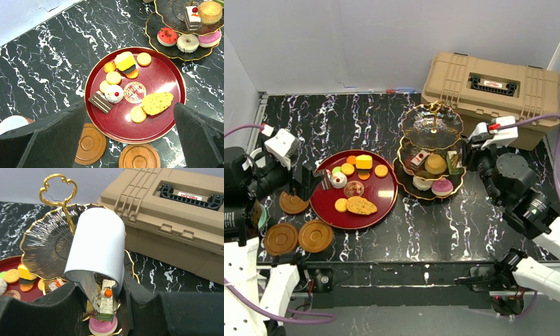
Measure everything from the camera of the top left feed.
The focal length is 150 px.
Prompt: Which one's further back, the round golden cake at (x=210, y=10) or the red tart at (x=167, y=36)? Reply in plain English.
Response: The red tart.

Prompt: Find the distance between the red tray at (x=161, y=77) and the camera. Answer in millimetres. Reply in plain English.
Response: It's roughly 485 mm from the lens.

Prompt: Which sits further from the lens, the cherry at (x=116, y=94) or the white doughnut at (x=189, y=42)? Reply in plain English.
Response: Probably the white doughnut.

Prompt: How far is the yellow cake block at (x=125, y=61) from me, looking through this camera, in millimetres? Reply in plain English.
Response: Its depth is about 460 mm.

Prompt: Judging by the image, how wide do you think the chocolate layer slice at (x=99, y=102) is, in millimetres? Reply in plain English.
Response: The chocolate layer slice at (x=99, y=102): about 34 mm.

